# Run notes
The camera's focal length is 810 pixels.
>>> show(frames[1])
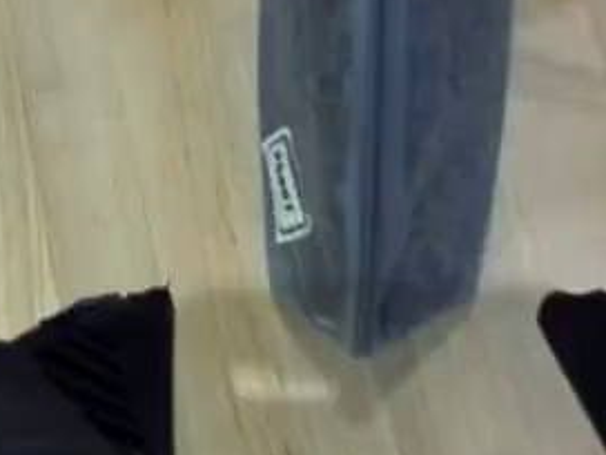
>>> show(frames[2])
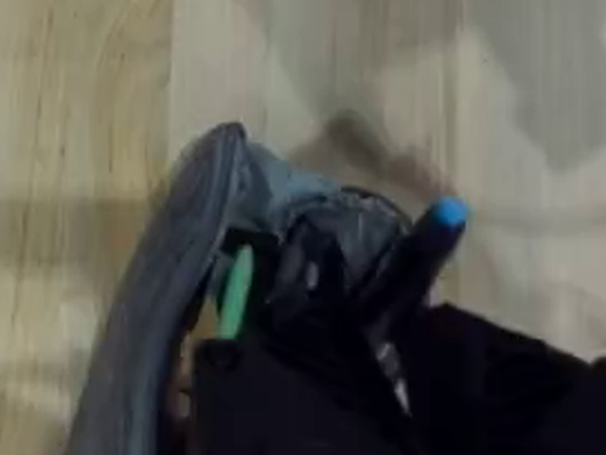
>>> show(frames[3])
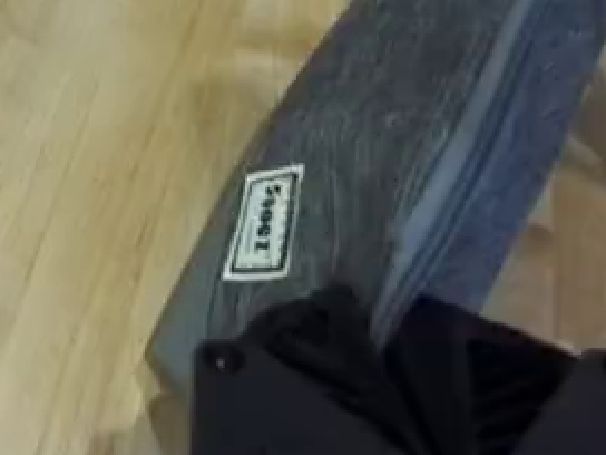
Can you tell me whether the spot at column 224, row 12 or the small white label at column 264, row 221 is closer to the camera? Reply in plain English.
In this photo, of the spot at column 224, row 12 and the small white label at column 264, row 221, the one closer to the camera is the small white label at column 264, row 221.
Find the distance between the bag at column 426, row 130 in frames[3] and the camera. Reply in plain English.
The distance between the lens and the bag at column 426, row 130 in frames[3] is 21.7 cm.
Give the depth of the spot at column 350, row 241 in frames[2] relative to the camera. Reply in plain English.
Seen from the camera, the spot at column 350, row 241 in frames[2] lies at a depth of 34.3 cm.
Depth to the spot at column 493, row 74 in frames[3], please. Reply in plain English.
The spot at column 493, row 74 in frames[3] has a depth from the camera of 22.2 cm.
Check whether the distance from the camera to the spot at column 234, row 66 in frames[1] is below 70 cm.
Yep
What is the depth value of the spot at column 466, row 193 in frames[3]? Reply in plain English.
The camera depth at the spot at column 466, row 193 in frames[3] is 21.2 cm.
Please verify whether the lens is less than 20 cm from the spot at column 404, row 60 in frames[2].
Nope
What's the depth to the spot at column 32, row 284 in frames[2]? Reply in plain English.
From where the picture was taken, the spot at column 32, row 284 in frames[2] is about 34.7 cm away.
